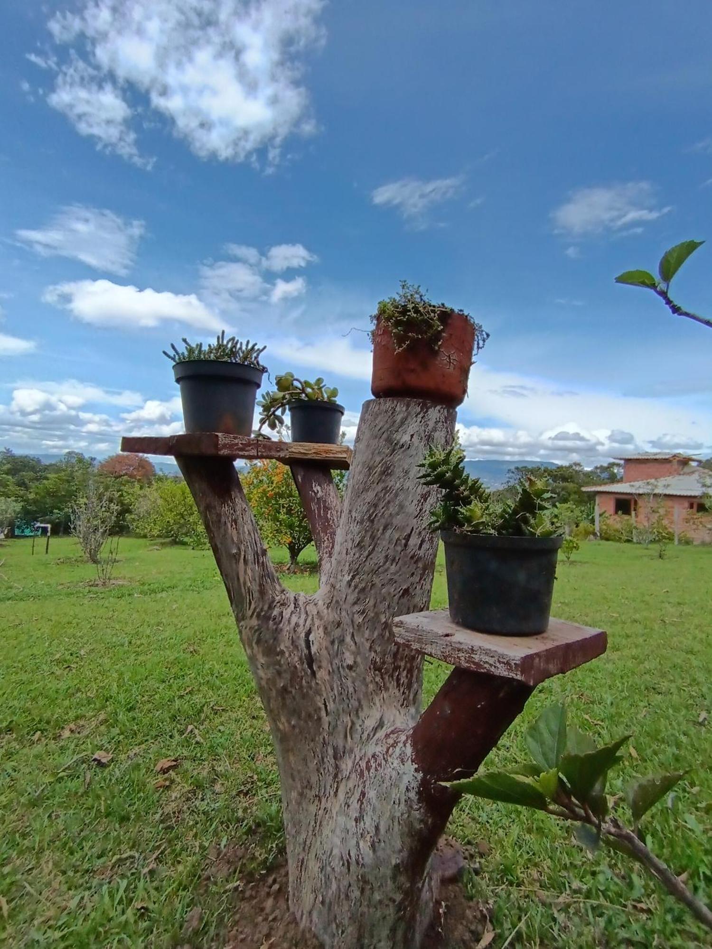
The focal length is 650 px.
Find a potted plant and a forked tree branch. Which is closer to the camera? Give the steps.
Potted plant: pixel (493, 548), depth ~ 81.6 cm
Forked tree branch: pixel (232, 537), depth ~ 116.4 cm
Depths: 81.6 < 116.4
Closer to the camera: potted plant
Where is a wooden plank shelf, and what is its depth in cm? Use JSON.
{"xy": [239, 449], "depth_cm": 111.4}
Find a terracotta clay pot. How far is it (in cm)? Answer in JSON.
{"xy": [424, 363], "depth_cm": 105.0}
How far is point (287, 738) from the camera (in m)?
1.137
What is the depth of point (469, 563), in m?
0.837
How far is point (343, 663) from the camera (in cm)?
108.2
